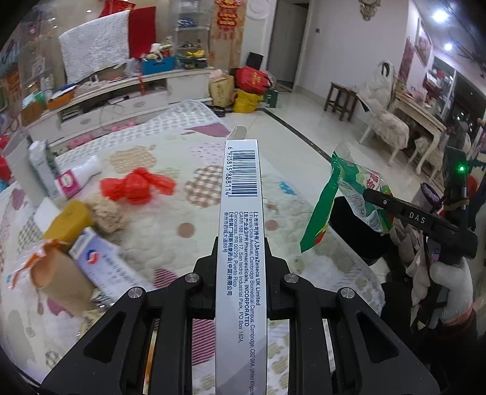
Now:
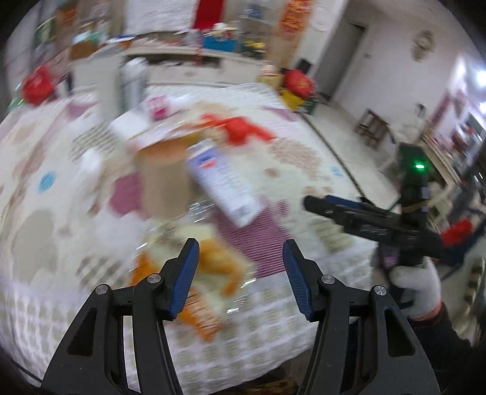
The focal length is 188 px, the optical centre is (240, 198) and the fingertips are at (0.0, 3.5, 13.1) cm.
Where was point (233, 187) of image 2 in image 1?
[122, 279]
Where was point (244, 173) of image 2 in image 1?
[153, 242]
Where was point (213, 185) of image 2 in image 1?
[103, 281]
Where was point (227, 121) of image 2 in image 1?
[121, 183]
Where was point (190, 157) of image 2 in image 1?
[78, 254]
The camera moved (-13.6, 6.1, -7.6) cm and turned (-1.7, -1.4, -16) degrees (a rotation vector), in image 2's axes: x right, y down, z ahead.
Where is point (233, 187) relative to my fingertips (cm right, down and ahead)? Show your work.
In image 1: (122, 279)
Lens distortion: too large to triangulate
Depth ≈ 24.3 cm
Right of the camera = (x - centre x) · depth / focal length = (233 - 240) · 24.3 / 188 = -0.9 cm
Down from the camera = (y - centre y) · depth / focal length = (187 - 198) · 24.3 / 188 = -1.4 cm
From the fingertips = (right, down, depth) - fingertips = (-0.9, -1.4, 24.3) - (0.0, 3.5, 13.1) = (-0.9, -4.9, 11.2) cm
Between the fingers? no
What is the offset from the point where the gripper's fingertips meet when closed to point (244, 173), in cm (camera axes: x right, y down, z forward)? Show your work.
In image 1: (153, 242)
Lens distortion: too large to triangulate
Depth ≈ 31.1 cm
Right of the camera = (x - centre x) · depth / focal length = (244 - 240) · 31.1 / 188 = 0.7 cm
Down from the camera = (y - centre y) · depth / focal length = (173 - 198) · 31.1 / 188 = -4.1 cm
From the fingertips = (right, down, depth) - fingertips = (0.7, -4.1, 31.1) - (0.0, 3.5, 13.1) = (0.7, -7.6, 18.0) cm
Between the fingers? no
